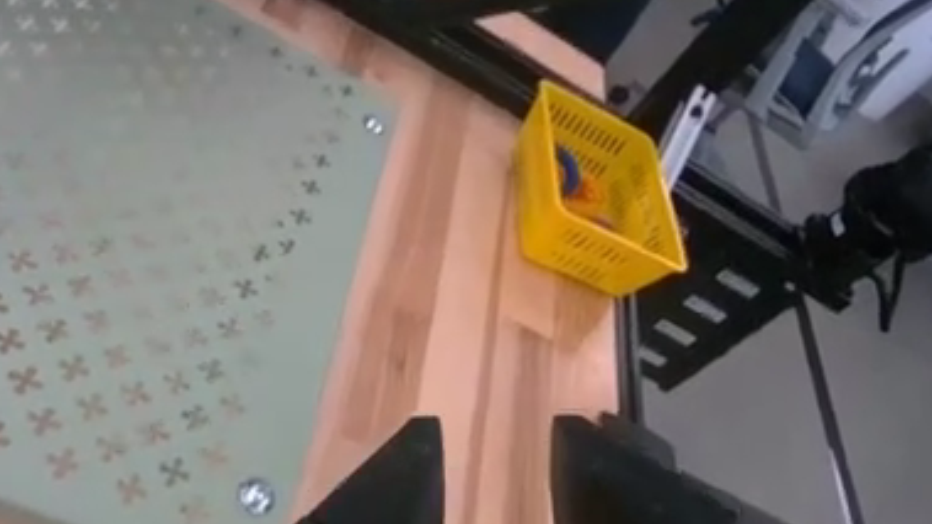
How broad is the basket? Tell me briefly.
Answer:
Close to 5.1 in.
